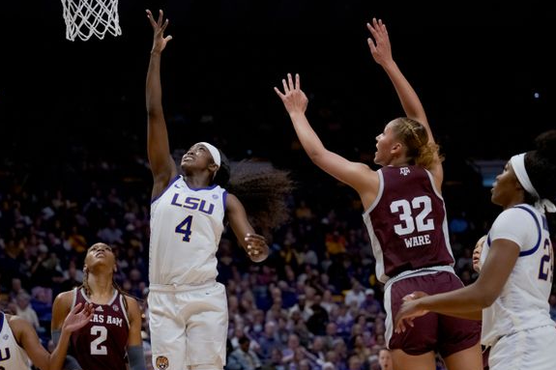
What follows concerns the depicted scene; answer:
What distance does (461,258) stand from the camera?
61.6ft

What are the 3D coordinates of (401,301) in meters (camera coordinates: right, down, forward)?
(0.60, 0.57, 4.94)

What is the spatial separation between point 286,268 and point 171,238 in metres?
11.0

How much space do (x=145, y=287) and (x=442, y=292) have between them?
33.9 feet

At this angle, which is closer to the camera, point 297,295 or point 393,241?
point 393,241

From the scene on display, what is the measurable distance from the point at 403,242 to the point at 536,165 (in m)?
0.90

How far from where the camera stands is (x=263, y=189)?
265 inches

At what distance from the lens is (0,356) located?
22.0ft

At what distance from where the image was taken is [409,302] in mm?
4344

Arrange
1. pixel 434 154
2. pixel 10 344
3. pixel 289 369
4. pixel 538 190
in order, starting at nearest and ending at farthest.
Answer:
pixel 538 190 < pixel 434 154 < pixel 10 344 < pixel 289 369

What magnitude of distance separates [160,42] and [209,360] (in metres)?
1.94

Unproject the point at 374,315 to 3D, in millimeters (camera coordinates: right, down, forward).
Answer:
(1498, 2025, 15828)

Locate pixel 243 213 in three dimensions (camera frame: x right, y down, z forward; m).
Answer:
(-0.21, 0.18, 6.15)

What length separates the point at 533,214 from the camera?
439cm

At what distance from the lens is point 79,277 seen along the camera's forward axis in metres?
14.6

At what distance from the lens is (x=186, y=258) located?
589 cm

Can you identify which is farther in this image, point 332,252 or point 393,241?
point 332,252

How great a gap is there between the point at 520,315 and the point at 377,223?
1.05 meters

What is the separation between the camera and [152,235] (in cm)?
600

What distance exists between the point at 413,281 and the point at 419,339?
0.95 ft

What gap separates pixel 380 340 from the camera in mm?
14239

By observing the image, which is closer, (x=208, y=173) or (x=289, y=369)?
(x=208, y=173)

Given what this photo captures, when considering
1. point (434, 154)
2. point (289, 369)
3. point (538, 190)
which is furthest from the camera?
point (289, 369)
